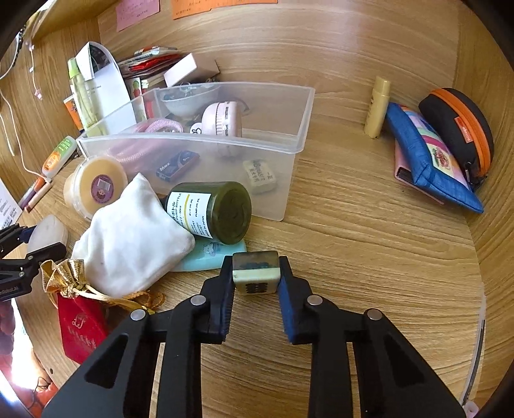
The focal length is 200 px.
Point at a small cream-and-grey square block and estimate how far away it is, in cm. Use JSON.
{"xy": [255, 273], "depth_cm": 10.0}
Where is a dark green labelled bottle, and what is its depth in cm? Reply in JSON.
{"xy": [211, 219], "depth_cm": 11.3}
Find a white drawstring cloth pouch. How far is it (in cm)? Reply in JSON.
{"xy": [128, 238], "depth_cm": 11.1}
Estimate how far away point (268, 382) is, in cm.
8.6
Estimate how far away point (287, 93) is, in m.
0.212
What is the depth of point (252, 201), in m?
0.155
